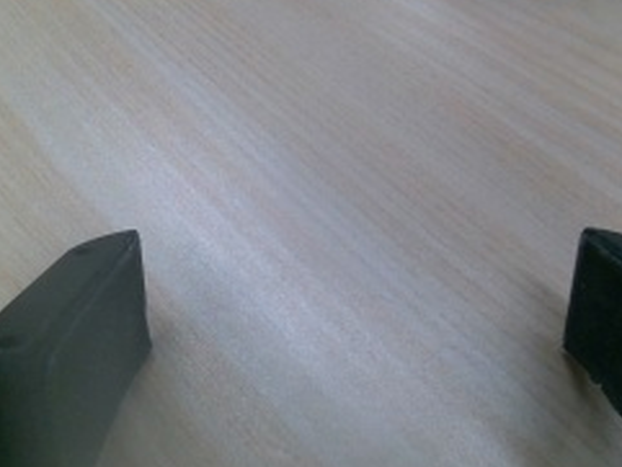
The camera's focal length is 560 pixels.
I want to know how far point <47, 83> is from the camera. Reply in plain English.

It's about 138 mm away.

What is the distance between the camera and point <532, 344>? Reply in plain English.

It's roughly 106 mm from the lens.

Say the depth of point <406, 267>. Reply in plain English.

Roughly 113 mm.

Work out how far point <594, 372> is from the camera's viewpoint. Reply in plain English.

The camera is 89 mm from point <594, 372>.

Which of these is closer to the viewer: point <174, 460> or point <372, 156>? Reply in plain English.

Closer: point <174, 460>

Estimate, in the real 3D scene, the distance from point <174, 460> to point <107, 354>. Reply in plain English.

~30 mm

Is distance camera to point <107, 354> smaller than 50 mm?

no

